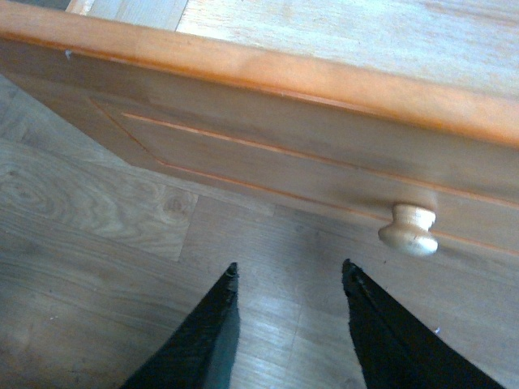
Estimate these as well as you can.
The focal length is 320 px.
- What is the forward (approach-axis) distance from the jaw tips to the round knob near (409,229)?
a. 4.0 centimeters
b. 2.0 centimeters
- a.
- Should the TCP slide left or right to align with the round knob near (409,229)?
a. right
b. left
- a.
